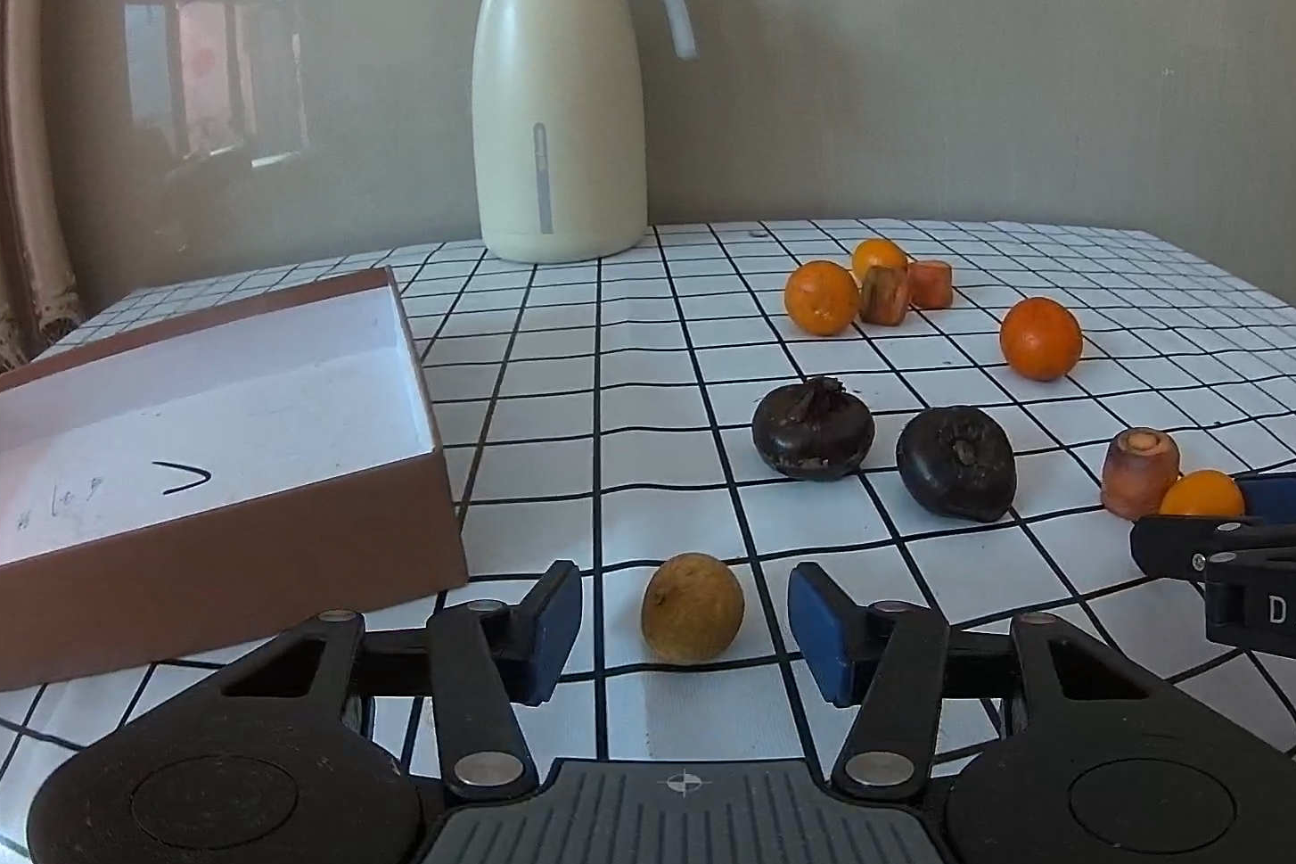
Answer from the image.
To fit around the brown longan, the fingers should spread 2.6 cm.
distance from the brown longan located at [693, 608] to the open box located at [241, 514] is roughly 12.2 cm
